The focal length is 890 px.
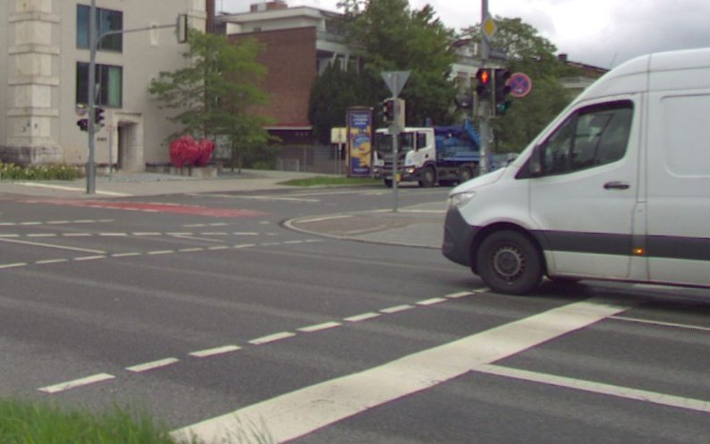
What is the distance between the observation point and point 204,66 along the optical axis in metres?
45.8

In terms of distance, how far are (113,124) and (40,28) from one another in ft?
21.7

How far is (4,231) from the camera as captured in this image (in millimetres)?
17558

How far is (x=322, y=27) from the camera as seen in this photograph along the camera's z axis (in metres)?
66.8

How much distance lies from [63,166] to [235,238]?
2561 cm

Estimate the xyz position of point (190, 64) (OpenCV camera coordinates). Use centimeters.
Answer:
(-871, -804, 4624)

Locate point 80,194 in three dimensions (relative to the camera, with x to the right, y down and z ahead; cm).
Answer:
(-1091, -94, 3450)

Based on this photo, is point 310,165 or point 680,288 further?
point 310,165

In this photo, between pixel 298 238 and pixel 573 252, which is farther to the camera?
pixel 298 238

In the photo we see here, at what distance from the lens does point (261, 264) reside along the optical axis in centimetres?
1322

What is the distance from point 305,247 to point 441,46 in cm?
4559

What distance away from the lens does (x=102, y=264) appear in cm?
1244

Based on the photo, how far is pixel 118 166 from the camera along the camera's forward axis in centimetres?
4469

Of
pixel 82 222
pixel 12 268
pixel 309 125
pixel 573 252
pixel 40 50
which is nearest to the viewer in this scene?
pixel 573 252

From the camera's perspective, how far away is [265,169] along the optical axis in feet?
193

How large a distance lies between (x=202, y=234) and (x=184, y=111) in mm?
31060

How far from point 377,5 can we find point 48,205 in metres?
37.5

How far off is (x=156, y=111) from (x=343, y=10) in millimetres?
22073

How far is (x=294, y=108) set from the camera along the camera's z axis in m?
63.3

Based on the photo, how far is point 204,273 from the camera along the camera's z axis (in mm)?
11799

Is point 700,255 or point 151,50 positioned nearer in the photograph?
point 700,255

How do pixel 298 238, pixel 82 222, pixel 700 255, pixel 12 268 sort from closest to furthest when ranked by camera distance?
1. pixel 700 255
2. pixel 12 268
3. pixel 298 238
4. pixel 82 222

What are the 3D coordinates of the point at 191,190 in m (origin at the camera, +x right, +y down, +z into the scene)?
(-7.61, -1.38, 41.25)
